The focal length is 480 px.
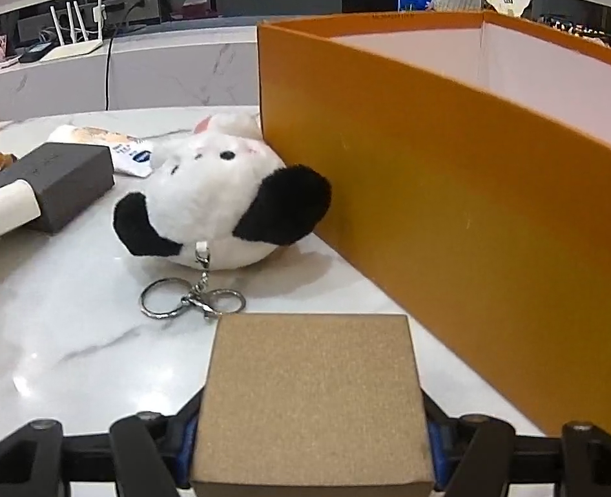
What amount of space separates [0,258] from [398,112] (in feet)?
0.86

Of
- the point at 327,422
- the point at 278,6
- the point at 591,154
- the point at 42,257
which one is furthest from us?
the point at 278,6

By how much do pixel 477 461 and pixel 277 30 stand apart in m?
0.24

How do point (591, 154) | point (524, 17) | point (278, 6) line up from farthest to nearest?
point (278, 6), point (524, 17), point (591, 154)

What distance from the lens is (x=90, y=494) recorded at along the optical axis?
154 mm

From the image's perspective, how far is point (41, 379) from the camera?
20.2 cm

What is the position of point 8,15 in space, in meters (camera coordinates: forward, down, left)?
(1.444, -0.912, 1.131)

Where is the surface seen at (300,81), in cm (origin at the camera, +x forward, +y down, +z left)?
(24.9, -8.9, 0.3)

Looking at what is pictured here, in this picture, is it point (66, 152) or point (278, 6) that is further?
point (278, 6)

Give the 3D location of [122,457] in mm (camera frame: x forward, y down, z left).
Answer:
(76, 36, 33)

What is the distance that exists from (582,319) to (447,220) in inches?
2.66

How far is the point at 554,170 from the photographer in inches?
5.43

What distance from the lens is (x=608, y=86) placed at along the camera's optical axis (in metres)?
0.28

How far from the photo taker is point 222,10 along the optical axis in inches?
56.36

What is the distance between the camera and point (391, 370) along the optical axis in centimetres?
11.4

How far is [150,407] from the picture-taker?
192 millimetres

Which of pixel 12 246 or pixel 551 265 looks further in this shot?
pixel 12 246

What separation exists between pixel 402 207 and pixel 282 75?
4.28 inches

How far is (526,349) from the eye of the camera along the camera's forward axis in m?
0.17

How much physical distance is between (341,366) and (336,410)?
0.043 feet

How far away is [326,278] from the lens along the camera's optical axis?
25.6cm

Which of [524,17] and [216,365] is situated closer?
[216,365]

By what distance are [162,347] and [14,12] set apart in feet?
6.12
